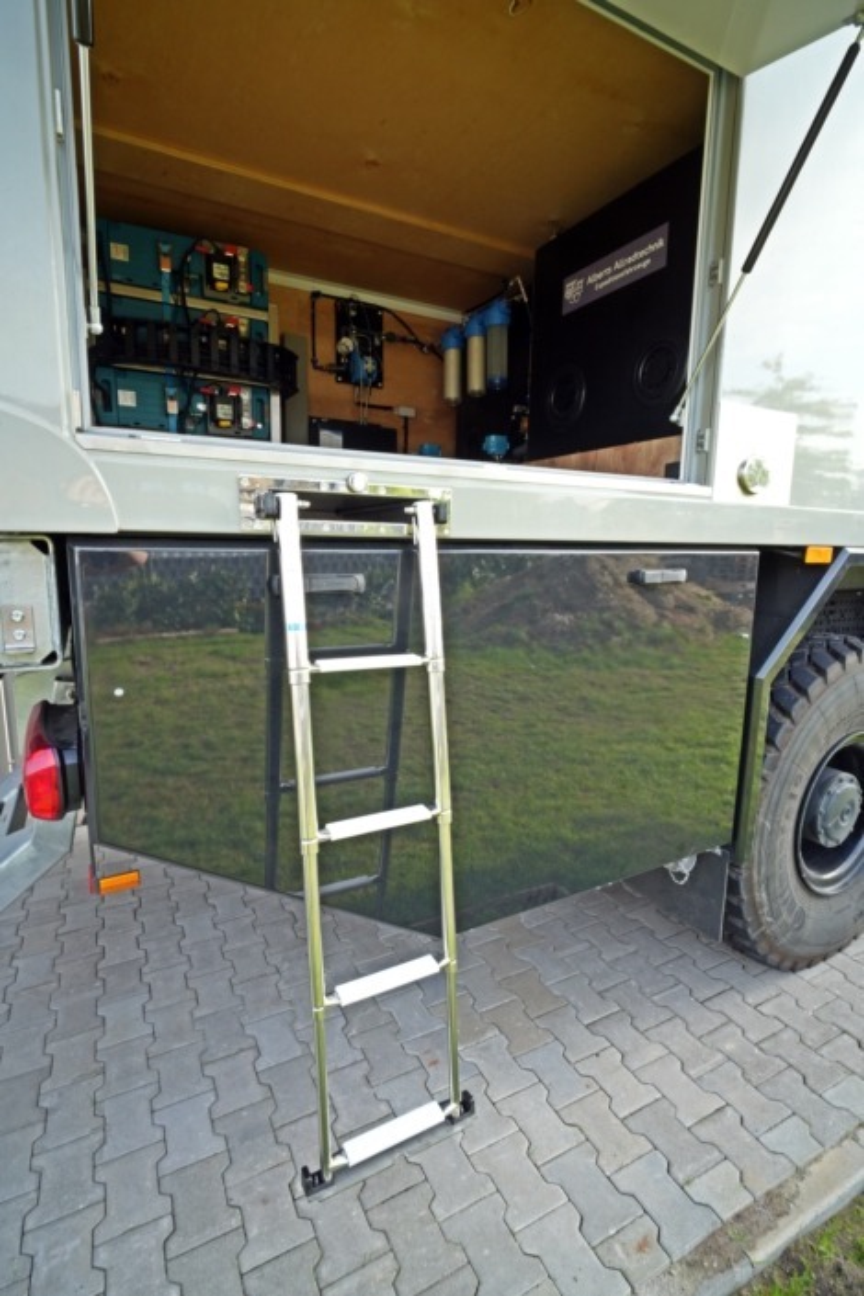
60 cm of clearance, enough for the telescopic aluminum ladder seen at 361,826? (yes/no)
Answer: yes
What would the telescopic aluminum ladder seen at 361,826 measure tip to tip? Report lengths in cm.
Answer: 113 cm or so.
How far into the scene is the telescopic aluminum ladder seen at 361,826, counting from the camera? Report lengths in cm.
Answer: It's about 145 cm away.
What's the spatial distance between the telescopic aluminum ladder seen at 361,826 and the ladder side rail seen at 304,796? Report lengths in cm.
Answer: Roughly 14 cm.
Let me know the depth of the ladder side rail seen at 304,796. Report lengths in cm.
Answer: The depth is 137 cm.
